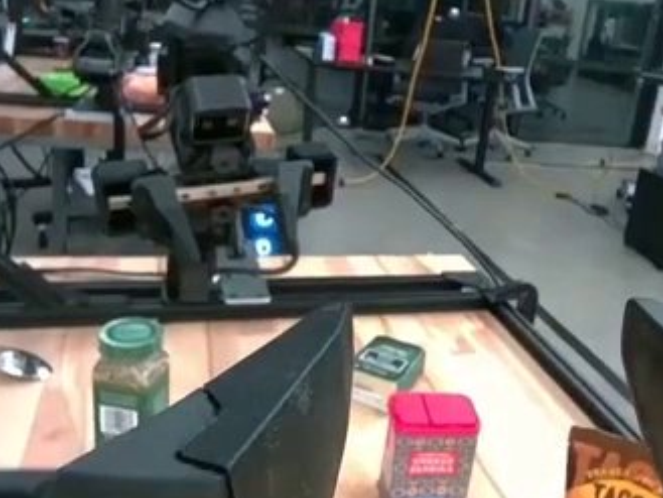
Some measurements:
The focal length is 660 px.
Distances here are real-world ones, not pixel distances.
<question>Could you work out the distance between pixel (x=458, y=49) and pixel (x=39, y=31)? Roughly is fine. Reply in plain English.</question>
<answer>Roughly 10 feet.</answer>
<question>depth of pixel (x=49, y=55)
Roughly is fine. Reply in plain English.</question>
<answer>Close to 8 feet.</answer>
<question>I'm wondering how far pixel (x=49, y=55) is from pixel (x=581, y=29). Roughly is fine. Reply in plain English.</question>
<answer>That's roughly 14 feet.</answer>
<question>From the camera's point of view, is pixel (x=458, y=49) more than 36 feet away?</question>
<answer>Nope.</answer>
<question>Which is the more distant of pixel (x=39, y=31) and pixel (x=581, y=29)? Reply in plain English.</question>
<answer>I think pixel (x=581, y=29).</answer>
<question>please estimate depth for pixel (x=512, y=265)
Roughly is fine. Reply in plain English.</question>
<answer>Looks like 11 feet.</answer>
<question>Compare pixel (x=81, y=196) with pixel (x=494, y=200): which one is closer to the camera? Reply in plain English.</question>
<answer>Pixel (x=81, y=196) is closer.</answer>
